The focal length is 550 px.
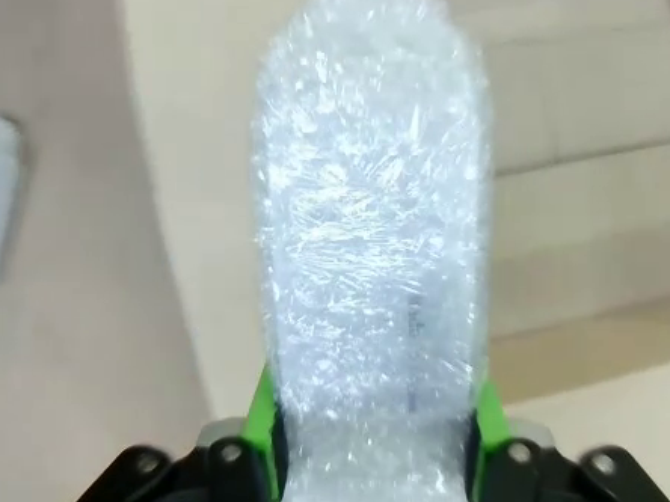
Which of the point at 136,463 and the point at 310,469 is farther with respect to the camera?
the point at 310,469

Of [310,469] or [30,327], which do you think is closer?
[310,469]

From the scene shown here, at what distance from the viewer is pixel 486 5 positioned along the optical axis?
0.355 m

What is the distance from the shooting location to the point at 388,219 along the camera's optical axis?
114 mm

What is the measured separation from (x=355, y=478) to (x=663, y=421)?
26.8 cm

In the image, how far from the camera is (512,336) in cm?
40.1

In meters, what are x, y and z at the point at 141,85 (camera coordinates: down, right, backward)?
(-0.090, -0.107, -0.278)

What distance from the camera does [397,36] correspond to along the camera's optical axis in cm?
10.7

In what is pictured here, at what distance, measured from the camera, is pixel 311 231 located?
0.117m

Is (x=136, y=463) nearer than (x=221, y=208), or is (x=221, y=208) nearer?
(x=136, y=463)

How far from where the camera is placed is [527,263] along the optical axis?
0.390 meters

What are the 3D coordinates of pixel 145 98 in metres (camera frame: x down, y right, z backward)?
(-0.083, -0.104, -0.279)

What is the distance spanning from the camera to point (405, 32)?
10.7 cm

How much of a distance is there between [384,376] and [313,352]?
0.017 meters

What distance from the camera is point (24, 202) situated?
43.6cm

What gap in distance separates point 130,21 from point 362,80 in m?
0.224

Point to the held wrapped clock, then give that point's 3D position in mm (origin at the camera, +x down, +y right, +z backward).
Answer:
(373,232), at (-4, 8, -116)

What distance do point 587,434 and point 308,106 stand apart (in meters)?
0.293
